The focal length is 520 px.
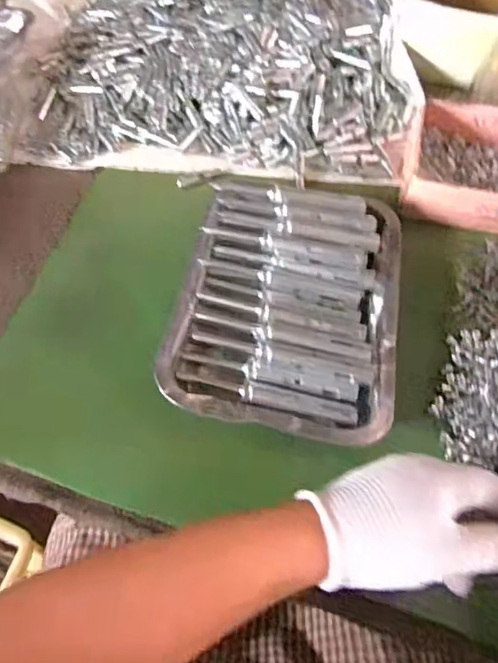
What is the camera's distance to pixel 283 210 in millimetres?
483

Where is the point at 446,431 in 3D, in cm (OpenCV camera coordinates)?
(14.8, 7.2, 44.0)

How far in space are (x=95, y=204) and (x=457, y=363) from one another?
1.283 feet

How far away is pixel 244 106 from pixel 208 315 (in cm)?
28.6

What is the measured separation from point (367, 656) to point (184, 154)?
20.07 inches

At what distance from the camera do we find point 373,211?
0.516 metres

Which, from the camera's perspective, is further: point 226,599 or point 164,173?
point 164,173

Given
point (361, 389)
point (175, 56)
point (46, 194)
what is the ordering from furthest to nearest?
point (175, 56)
point (46, 194)
point (361, 389)

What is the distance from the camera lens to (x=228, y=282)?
0.488 m

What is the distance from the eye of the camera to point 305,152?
58.1 centimetres

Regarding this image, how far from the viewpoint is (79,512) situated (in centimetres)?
40.7

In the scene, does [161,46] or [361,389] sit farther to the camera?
[161,46]

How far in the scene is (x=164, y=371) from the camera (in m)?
0.423

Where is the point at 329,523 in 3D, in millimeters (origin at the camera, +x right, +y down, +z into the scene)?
(40, 99, 302)

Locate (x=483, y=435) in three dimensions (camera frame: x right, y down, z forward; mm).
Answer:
(174, 74, 439)

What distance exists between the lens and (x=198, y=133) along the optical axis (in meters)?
0.599

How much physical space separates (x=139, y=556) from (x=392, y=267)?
321mm

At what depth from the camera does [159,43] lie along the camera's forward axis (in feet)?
2.110

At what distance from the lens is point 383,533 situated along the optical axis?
0.312 metres

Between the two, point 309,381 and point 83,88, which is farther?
point 83,88

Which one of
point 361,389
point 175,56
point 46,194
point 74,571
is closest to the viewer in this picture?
point 74,571

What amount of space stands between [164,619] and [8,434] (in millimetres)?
217

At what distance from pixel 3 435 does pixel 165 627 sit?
221 millimetres
